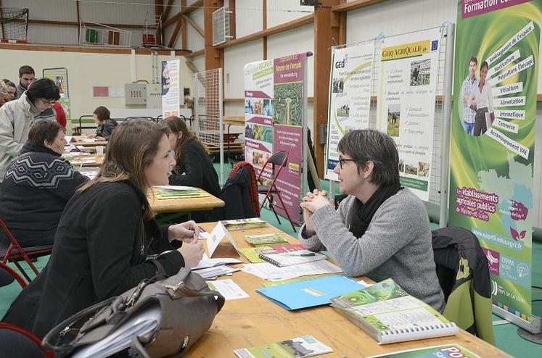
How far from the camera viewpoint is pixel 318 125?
745cm

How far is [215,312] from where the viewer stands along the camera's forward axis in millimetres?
1355

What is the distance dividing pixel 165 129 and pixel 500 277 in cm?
229

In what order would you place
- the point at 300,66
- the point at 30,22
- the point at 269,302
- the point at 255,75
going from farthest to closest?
the point at 30,22
the point at 255,75
the point at 300,66
the point at 269,302

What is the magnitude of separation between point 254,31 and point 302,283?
30.8 feet

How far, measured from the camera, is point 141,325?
1.13 meters

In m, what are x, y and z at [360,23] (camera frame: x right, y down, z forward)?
(1.23, -2.13, 7.09)

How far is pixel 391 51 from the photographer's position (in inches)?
152

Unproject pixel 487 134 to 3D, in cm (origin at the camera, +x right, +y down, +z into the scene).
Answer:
(127, -26, 303)

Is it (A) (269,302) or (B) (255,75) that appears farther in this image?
(B) (255,75)

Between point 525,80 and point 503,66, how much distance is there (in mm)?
177

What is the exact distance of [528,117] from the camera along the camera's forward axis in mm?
2762

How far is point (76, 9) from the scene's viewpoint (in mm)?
15477

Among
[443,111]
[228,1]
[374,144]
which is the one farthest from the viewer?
[228,1]

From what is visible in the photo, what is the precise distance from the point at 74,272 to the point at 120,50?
1315 centimetres

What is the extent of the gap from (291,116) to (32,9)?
41.1 feet

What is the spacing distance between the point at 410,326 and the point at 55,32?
16.3 metres

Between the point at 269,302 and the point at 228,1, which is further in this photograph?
the point at 228,1

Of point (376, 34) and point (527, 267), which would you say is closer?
point (527, 267)

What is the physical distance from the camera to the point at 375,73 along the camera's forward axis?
15.5 ft

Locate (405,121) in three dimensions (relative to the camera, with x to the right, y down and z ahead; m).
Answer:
(0.96, -0.41, 3.68)

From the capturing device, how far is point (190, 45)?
573 inches

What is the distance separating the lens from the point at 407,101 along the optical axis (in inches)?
144
